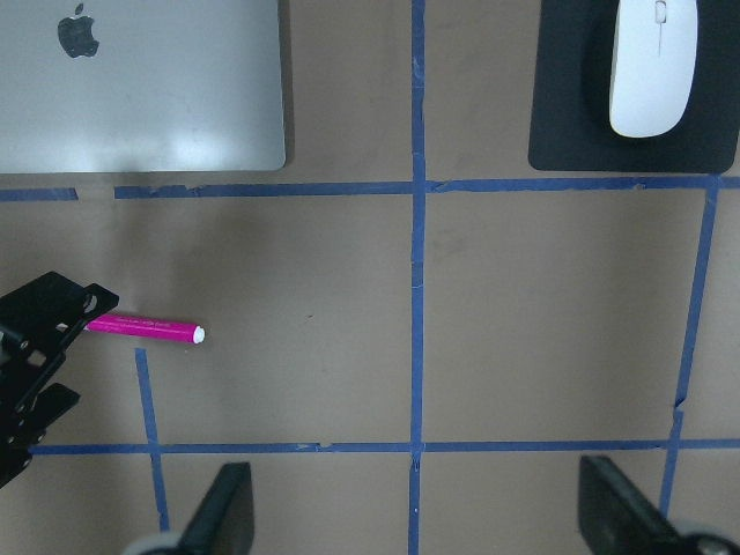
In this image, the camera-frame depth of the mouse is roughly 15.0 in.
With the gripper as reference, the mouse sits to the right.
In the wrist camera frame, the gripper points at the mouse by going up.
